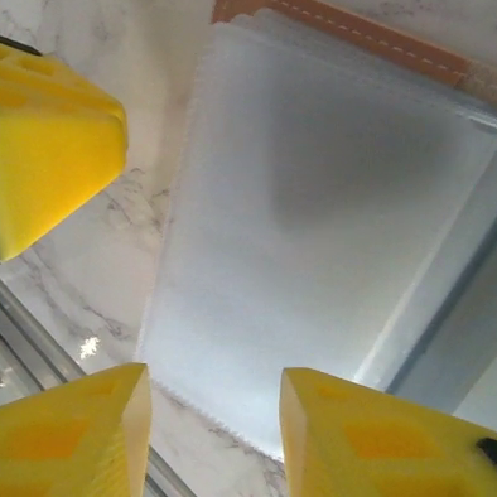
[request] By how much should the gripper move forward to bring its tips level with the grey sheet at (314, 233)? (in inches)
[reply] 0.8 in
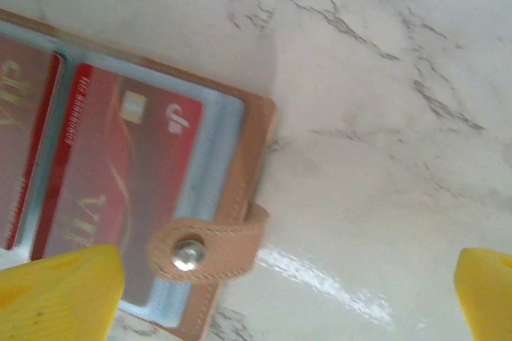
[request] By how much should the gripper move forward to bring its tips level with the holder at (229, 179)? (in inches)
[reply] 1.5 in
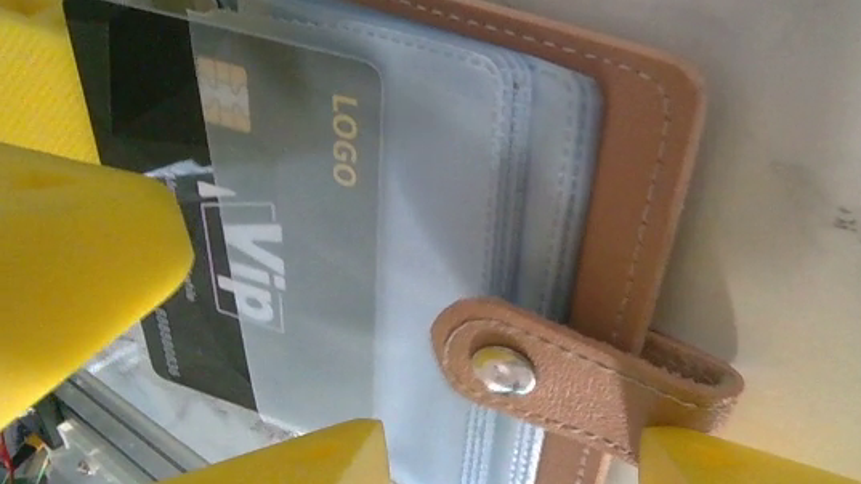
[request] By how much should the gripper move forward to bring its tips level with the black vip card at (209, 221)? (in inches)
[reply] 1.4 in
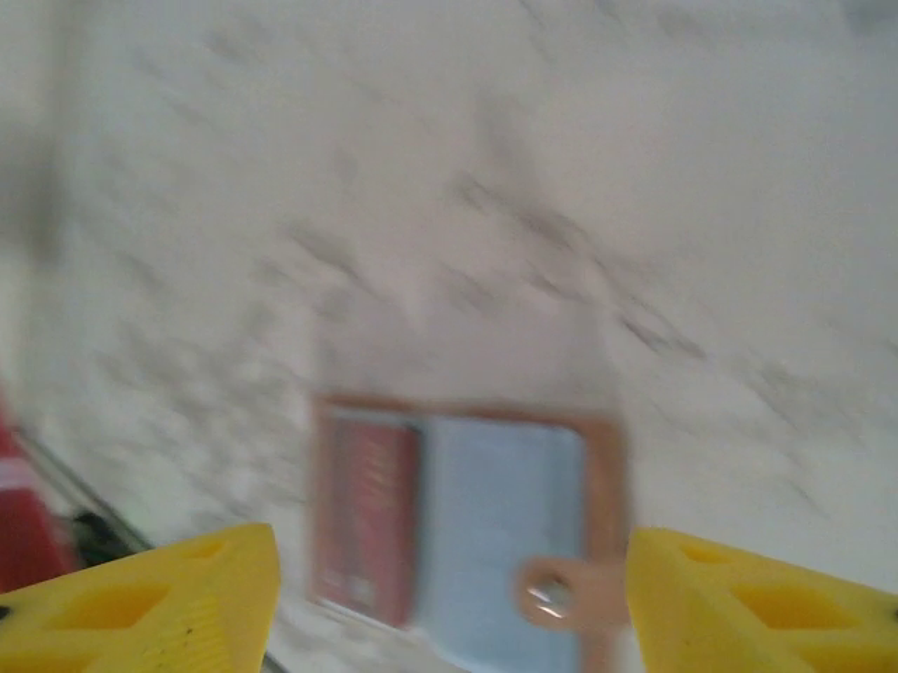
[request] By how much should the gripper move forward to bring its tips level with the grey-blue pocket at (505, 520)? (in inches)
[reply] 3.4 in
